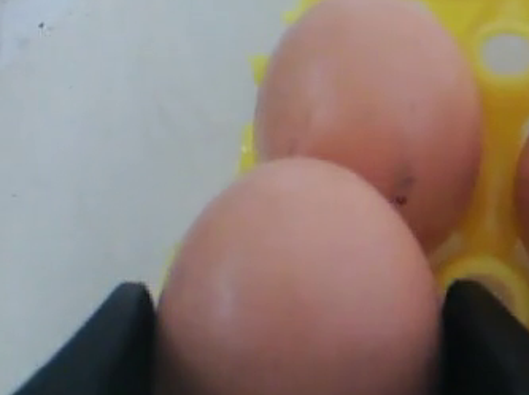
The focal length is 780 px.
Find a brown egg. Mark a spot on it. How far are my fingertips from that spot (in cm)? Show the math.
Where the fingertips would meet: at (299, 337), depth ~ 12.0 cm
Brown egg: at (299, 325), depth ~ 9.4 cm
Ahead = object depth - fingertip depth = 9.4 - 12.0 = -2.6 cm
Right of the fingertips ~ 0.0 cm
Down from the fingertips ~ -0.8 cm
Distance = sqrt(ahead**2 + right**2 + down**2) = sqrt((-2.6)**2 + 0.0**2 + (-0.8)**2) = 2.7 cm
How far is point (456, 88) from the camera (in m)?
0.128
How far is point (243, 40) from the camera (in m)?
0.216
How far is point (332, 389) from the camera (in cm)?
9.3
